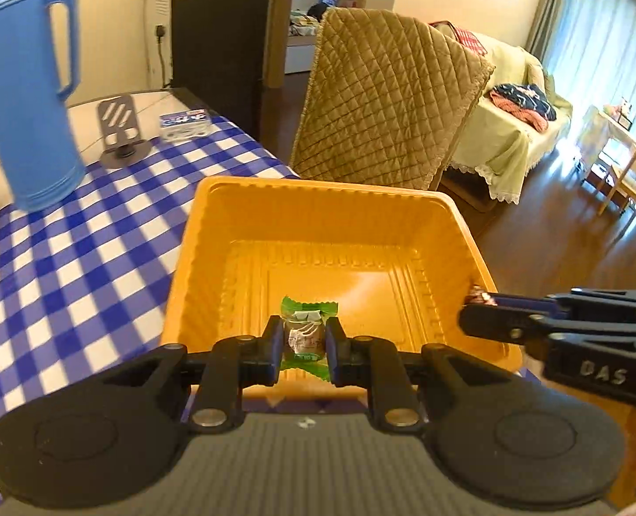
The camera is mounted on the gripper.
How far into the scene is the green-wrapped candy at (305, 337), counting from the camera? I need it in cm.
About 13.8 cm.
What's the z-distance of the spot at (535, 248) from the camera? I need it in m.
1.678 m, roughly.
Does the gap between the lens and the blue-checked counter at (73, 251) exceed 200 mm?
Yes
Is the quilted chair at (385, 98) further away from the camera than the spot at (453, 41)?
Yes
